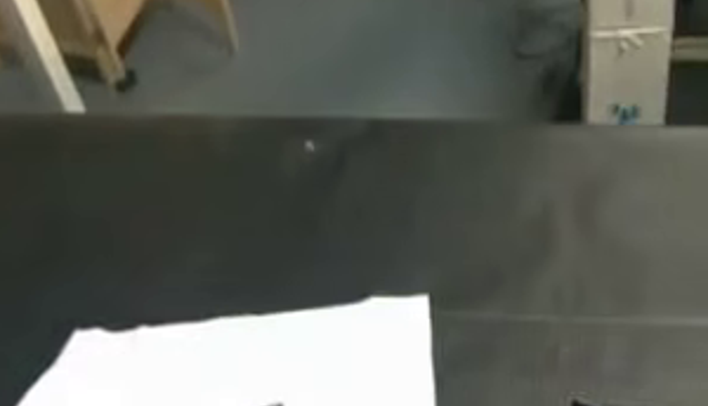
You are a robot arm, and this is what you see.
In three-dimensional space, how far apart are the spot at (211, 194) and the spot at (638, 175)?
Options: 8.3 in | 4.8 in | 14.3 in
8.3 in
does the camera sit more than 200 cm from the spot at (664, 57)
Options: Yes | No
No
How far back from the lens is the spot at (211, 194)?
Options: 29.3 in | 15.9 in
15.9 in
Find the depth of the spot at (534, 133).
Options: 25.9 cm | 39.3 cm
39.3 cm
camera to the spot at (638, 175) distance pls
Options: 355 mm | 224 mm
355 mm
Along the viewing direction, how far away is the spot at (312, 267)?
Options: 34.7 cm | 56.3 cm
34.7 cm
